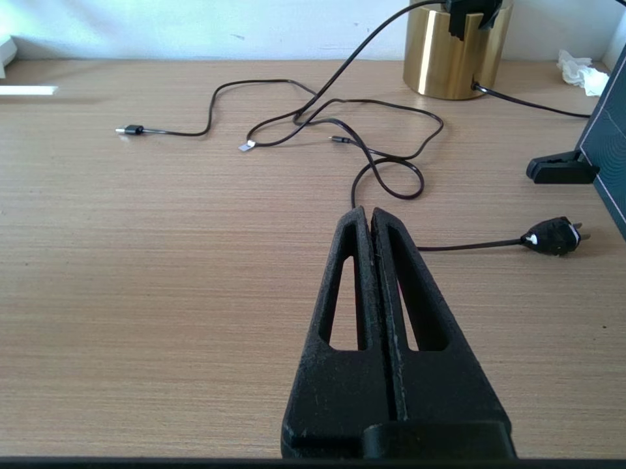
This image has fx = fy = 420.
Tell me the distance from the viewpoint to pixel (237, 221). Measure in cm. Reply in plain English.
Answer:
The range from the camera to pixel (237, 221) is 38.9 centimetres.
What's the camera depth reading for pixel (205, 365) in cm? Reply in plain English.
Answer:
Relative to the camera, pixel (205, 365) sits at a depth of 29.3 centimetres.
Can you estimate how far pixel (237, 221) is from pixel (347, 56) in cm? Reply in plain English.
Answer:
The distance separating pixel (347, 56) and pixel (237, 221) is roughly 34.1 centimetres.
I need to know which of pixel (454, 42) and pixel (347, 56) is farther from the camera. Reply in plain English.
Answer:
Between pixel (454, 42) and pixel (347, 56), the object deeper in the scene is pixel (347, 56).
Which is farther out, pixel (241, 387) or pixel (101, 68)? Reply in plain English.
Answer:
Between pixel (101, 68) and pixel (241, 387), the one that lies farther from the camera is pixel (101, 68).
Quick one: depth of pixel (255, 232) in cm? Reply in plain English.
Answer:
Pixel (255, 232) has a depth from the camera of 37.8 centimetres.
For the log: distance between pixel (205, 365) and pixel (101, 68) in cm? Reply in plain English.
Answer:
Going straight from pixel (205, 365) to pixel (101, 68) covers 51.2 centimetres.
